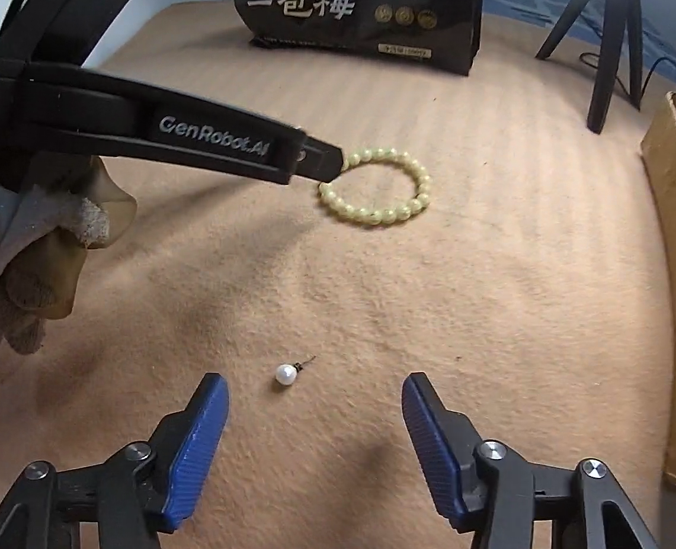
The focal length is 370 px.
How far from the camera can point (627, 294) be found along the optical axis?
0.494ft

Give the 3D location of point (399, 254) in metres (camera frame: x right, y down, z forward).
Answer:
(0.030, -0.009, 0.174)

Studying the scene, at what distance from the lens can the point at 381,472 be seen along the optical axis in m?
0.123

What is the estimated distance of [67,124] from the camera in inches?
2.51

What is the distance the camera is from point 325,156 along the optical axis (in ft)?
0.532

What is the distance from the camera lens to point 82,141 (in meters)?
0.068

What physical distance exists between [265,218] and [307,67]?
181 mm

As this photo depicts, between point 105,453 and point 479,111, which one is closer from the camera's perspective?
point 105,453

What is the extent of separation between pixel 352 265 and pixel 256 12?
299 mm

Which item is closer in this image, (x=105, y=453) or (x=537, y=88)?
(x=105, y=453)

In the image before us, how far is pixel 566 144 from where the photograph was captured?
0.216 meters

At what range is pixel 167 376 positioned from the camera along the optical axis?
150mm

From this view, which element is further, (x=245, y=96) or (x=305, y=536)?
(x=245, y=96)

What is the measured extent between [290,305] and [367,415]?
6.0cm

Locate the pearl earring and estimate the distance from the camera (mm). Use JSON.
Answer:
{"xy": [287, 373], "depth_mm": 141}

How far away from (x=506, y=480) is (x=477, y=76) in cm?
30.9

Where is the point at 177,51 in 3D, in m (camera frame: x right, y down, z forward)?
(-0.190, -0.274, 0.352)

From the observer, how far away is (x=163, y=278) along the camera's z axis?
0.177m
